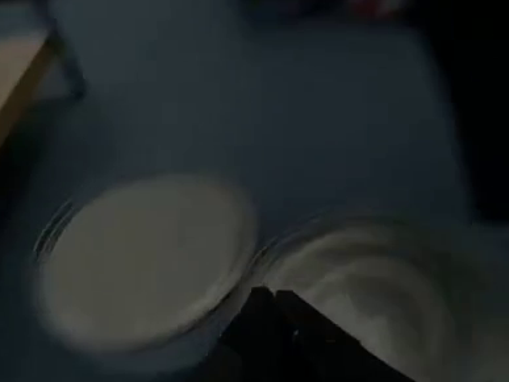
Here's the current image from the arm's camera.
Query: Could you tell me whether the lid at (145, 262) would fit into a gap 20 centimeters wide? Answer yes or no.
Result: Yes
